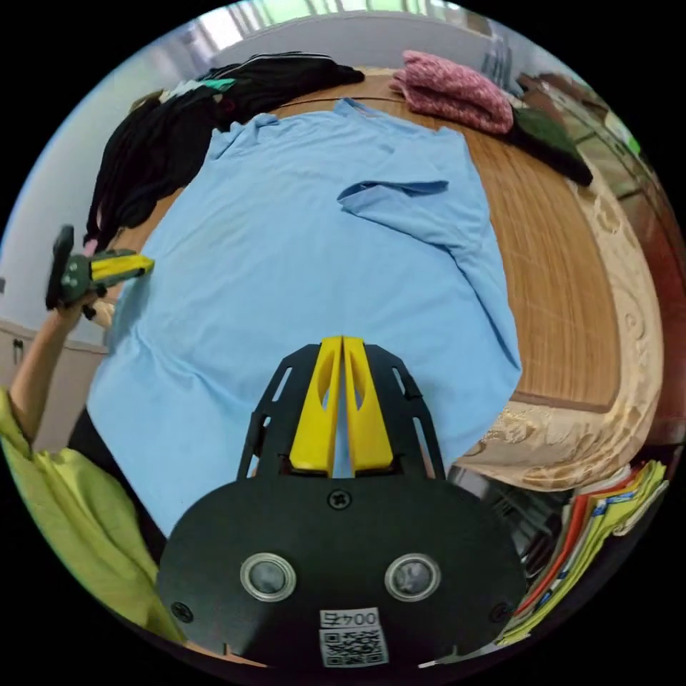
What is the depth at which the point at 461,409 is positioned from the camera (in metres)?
0.165

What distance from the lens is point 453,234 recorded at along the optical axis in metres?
0.187

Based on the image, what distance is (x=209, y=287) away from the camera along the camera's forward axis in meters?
0.223

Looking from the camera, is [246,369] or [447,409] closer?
[447,409]

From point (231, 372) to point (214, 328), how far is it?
6.1cm

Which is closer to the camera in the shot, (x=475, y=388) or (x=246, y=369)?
(x=475, y=388)

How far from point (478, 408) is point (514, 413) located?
0.193ft

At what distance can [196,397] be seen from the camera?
0.207 m

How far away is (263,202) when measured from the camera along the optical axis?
0.241 metres

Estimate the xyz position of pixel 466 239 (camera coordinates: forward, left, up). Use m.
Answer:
(0.184, -0.142, 0.124)

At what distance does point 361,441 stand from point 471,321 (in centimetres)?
18.0

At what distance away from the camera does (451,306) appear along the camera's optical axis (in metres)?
0.185

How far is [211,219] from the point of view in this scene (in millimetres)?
248

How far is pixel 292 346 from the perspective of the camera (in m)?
0.195

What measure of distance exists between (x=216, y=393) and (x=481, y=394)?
0.292 metres

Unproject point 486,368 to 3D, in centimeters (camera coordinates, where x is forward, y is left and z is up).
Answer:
(16.7, -14.2, -2.1)

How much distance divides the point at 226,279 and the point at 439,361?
0.268 m

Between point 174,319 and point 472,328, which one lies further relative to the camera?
point 174,319

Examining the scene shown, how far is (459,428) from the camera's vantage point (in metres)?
0.164

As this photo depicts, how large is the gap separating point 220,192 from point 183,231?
10.0cm

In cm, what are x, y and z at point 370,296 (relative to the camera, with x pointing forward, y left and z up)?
(19.6, -2.7, 5.2)
